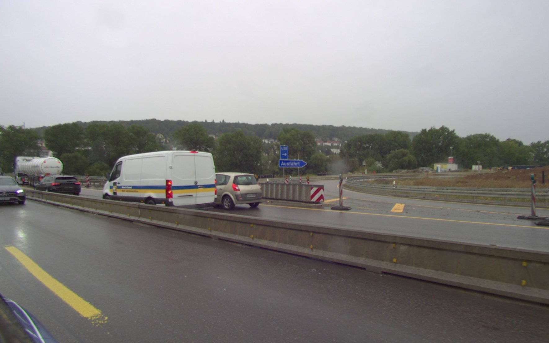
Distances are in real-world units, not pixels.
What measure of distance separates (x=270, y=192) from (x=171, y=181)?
198 inches

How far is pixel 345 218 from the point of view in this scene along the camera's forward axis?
421 inches

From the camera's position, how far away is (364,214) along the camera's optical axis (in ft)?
37.7

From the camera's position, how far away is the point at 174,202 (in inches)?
372

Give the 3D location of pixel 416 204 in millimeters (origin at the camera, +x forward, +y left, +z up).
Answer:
(16303, -7558, -1717)

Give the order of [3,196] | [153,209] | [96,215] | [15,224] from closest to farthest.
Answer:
[153,209], [15,224], [96,215], [3,196]

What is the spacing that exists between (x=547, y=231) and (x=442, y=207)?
7020 mm

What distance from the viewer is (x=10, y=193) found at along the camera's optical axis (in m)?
17.0

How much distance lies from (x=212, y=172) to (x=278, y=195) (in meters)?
7.73

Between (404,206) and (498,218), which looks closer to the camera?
(498,218)

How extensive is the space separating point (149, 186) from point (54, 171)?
31553mm

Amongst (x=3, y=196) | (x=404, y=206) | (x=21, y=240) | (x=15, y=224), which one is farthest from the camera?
(x=3, y=196)

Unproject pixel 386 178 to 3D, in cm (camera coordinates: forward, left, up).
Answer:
(6570, -2390, -138)

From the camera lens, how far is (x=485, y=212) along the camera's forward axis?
39.9 feet

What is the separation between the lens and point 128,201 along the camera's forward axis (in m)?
11.5

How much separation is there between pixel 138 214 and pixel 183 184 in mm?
2048

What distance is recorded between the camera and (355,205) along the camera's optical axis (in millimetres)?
16206

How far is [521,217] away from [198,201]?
10687 millimetres

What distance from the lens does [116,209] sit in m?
11.1

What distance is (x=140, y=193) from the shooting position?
1085cm

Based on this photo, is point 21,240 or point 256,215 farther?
point 256,215

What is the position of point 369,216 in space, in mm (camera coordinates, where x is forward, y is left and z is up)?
(11036, -3398, -1567)

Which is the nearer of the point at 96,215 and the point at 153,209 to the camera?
the point at 153,209
